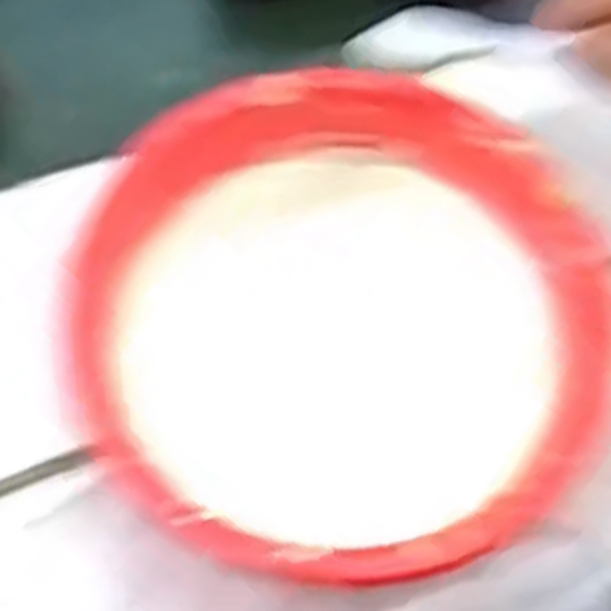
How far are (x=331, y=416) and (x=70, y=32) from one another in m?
0.270

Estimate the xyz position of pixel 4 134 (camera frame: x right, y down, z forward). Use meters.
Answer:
(-0.147, -0.084, 0.568)

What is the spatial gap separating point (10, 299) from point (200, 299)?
0.297 ft

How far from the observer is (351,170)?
45.8cm

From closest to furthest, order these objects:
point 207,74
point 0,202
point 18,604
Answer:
1. point 18,604
2. point 0,202
3. point 207,74

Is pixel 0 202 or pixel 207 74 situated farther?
pixel 207 74

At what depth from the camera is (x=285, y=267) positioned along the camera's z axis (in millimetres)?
461

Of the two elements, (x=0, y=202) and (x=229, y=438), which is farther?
(x=0, y=202)

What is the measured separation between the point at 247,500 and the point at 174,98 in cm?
22.4

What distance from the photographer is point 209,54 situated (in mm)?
585

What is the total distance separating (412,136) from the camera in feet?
1.488

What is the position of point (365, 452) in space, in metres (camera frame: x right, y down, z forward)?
(0.023, 0.057, 0.467)

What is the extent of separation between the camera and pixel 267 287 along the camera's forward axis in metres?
0.460

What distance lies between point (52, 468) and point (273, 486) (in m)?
0.085

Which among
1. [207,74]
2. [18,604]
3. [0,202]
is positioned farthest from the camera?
[207,74]

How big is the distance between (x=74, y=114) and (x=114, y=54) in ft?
0.134

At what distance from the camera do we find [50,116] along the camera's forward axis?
1.910ft

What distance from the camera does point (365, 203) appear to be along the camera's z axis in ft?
1.509

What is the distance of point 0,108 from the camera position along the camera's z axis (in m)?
0.569

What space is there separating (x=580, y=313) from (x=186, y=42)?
0.267 m

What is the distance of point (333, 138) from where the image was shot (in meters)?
0.457

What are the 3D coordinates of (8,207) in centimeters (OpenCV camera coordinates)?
(-13.2, -4.3, 51.8)

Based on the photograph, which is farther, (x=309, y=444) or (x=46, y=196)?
(x=46, y=196)
